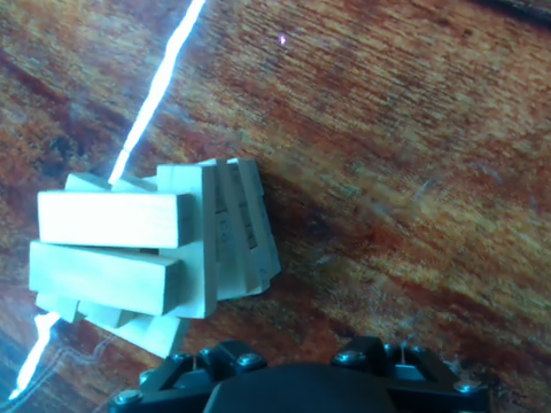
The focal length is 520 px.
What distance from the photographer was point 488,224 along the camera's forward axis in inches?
11.53

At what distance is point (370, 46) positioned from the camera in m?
0.30

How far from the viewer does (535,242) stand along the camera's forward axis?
0.28 m

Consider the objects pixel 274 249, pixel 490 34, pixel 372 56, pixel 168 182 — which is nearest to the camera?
pixel 168 182

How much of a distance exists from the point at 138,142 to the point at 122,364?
0.527ft

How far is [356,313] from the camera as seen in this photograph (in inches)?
12.79

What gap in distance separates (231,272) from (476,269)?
0.14m

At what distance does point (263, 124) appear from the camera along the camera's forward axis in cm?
33.2

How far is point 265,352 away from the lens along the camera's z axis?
348 mm

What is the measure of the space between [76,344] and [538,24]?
37.4 cm

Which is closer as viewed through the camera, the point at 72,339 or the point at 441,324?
the point at 441,324

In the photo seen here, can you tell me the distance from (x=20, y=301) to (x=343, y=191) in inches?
10.49

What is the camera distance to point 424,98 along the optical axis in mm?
298

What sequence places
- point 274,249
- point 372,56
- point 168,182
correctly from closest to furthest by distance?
1. point 168,182
2. point 372,56
3. point 274,249

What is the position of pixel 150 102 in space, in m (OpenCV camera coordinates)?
(-0.084, -0.070, 0.357)

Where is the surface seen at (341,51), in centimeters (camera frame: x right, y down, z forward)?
(4.0, -9.4, 31.1)

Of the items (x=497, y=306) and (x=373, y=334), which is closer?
(x=497, y=306)

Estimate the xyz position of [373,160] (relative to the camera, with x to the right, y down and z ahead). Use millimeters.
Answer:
(60, -28, 311)

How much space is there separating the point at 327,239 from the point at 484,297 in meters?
0.10

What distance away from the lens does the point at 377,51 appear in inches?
11.96

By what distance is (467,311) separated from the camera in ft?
0.99

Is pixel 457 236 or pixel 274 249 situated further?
pixel 274 249

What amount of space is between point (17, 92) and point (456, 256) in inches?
12.89
